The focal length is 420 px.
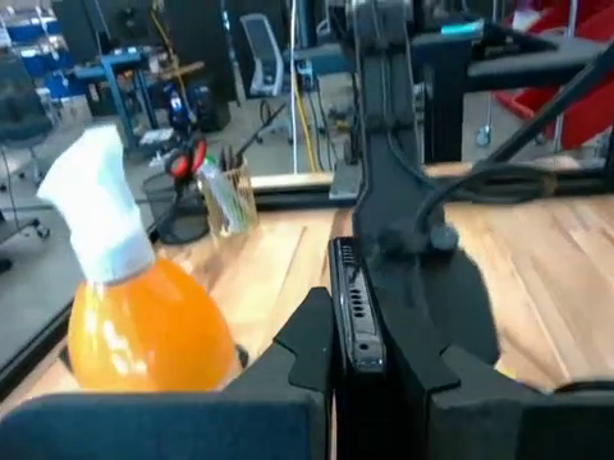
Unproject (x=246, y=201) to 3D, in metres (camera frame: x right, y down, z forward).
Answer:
(-0.098, -0.047, 0.675)

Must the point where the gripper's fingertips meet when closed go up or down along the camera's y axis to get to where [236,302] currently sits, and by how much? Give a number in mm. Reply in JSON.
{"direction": "down", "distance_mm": 68}

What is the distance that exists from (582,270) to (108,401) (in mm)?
554

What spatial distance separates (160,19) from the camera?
3903mm

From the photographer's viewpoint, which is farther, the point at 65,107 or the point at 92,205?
the point at 65,107

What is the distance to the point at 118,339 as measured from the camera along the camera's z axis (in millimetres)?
206

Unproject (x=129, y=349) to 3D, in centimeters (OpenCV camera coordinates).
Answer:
(-8.8, 6.0, 20.6)

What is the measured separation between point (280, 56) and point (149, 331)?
3.645 metres

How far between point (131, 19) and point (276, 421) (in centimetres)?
449.9

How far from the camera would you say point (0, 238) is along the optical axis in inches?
99.70

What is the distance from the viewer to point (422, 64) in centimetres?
100.7

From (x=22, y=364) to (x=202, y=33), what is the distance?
4.482 m

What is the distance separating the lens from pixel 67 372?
0.433m

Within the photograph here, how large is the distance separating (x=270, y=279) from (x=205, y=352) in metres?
0.313

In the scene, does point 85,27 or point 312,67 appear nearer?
point 312,67

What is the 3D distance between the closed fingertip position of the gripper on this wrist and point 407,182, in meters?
0.152

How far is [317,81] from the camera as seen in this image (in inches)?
44.41

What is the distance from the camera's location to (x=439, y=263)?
0.202 m

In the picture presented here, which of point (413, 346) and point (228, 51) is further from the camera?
point (228, 51)

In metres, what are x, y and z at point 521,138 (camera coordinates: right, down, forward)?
(0.322, -0.137, 0.615)

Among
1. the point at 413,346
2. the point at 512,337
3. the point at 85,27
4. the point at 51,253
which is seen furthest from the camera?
the point at 85,27

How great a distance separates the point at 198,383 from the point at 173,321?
0.038m

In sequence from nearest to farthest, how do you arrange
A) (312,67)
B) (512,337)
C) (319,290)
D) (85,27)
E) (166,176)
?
(319,290) → (512,337) → (166,176) → (312,67) → (85,27)

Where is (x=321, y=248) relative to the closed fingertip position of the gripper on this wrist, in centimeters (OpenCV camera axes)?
(1.0, 0.7, 48.7)

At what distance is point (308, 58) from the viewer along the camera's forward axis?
107.7 cm

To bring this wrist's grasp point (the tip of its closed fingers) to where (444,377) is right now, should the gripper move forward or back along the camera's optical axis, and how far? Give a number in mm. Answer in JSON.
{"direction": "back", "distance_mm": 48}

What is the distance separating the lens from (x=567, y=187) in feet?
2.084
